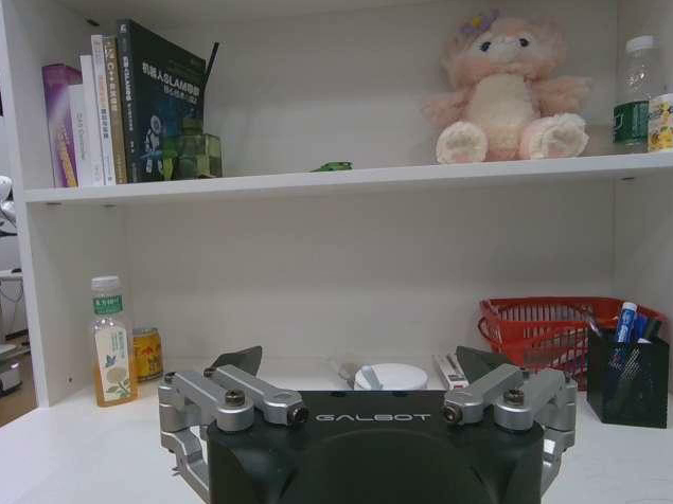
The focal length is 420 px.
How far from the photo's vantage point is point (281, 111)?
81.8 cm

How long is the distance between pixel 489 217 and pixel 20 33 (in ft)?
2.73

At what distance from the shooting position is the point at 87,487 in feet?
1.41

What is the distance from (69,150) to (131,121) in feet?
0.41

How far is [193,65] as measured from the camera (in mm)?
792

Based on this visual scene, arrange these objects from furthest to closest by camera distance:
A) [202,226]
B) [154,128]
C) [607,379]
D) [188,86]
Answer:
1. [202,226]
2. [188,86]
3. [154,128]
4. [607,379]

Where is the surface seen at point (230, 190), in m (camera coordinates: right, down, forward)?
(-0.152, -0.089, 0.602)

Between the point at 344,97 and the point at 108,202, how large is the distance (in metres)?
0.47

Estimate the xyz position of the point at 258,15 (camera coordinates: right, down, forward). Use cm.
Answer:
(-14.8, -44.7, 79.0)

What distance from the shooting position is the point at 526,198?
2.541ft

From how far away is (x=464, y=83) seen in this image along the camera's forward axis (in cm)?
69.6

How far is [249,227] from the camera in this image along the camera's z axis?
84.5 cm

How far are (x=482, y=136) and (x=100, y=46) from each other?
60.3 cm

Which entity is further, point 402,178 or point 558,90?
point 558,90

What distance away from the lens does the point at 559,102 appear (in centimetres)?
63.5

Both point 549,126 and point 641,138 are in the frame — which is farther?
point 641,138

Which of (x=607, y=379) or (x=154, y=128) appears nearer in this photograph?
(x=607, y=379)

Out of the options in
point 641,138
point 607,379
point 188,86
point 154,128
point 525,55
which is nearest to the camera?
point 607,379

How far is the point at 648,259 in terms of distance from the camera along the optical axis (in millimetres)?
662

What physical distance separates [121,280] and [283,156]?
42.1 cm

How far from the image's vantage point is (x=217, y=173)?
73.6cm

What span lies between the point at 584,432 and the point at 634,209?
400 mm

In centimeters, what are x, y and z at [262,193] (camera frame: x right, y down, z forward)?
(-12.0, -9.5, 68.0)
